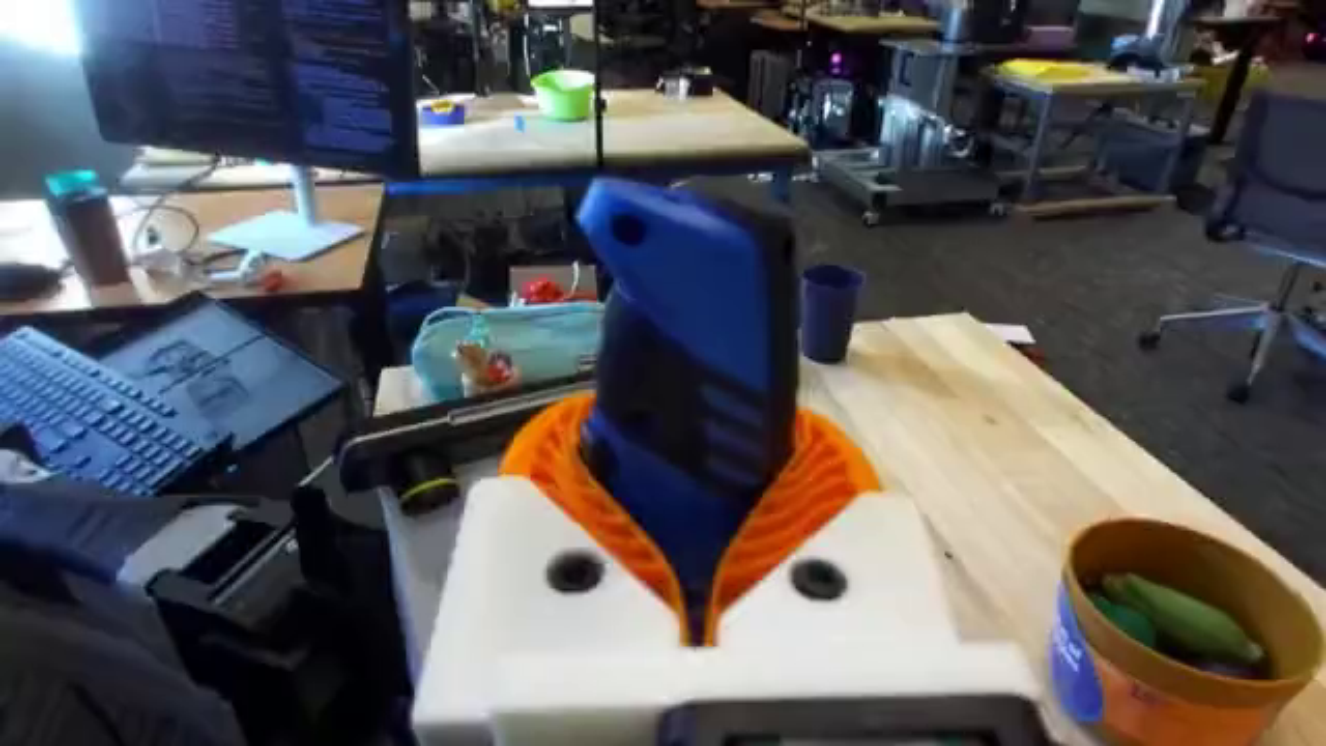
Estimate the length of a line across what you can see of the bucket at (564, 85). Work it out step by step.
Physical size ≈ 19.3 cm
Opposite edges: (535, 95), (591, 95)
Apparent size = 591 − 535 = 56 px
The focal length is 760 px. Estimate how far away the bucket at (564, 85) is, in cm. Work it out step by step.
Distance = focal length × physical size ÷ apparent size = 760 × 19.3 ÷ 56 = 261.9 cm
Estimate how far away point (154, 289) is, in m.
1.286
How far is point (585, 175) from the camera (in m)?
2.283
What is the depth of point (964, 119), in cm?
479.1
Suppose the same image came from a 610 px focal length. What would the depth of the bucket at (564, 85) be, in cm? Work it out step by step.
Distance = focal length × physical size ÷ apparent size = 610 × 19.3 ÷ 56 = 210.2 cm
